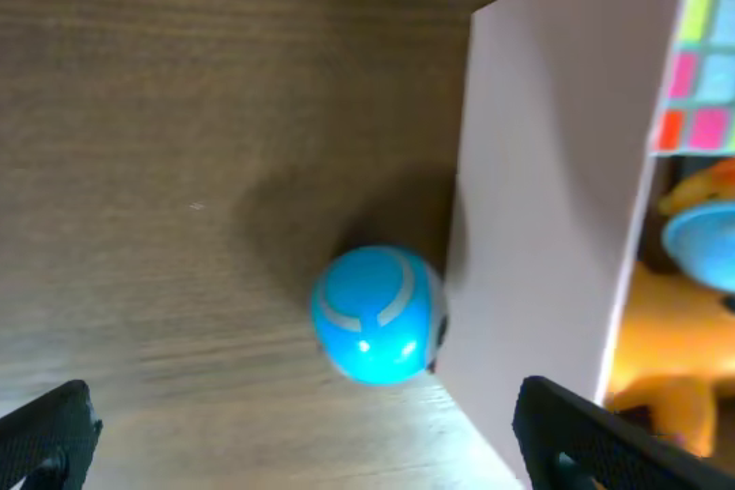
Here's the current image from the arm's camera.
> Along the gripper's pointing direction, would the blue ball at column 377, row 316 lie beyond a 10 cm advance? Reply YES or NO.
NO
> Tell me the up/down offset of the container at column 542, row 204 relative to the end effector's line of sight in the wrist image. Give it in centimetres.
1.8 cm up
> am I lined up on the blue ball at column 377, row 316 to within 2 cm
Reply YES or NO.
NO
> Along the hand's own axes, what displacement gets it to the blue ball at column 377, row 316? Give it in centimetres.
2.7 cm right, 2.7 cm down and 7.0 cm forward
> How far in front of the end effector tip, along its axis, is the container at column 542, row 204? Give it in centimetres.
7.3 cm
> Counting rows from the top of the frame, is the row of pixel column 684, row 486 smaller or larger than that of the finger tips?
larger
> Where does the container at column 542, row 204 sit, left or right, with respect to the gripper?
right
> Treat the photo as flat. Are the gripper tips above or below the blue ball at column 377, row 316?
below
